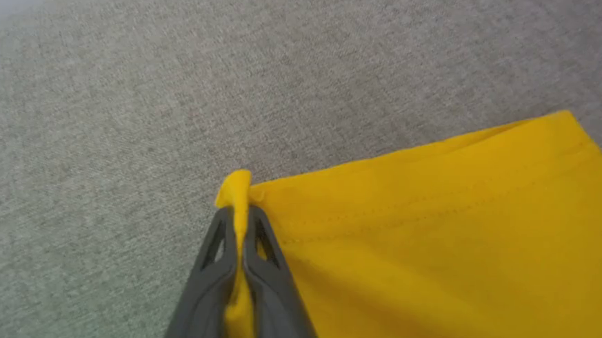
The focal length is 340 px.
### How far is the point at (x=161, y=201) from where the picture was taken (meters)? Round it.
0.12 meters

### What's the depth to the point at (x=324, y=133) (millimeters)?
131 millimeters

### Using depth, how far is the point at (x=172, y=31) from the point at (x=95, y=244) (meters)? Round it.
0.10 meters

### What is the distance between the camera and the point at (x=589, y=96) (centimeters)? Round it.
14 centimeters

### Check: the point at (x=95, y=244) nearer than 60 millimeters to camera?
No

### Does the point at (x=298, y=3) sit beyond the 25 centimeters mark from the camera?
No

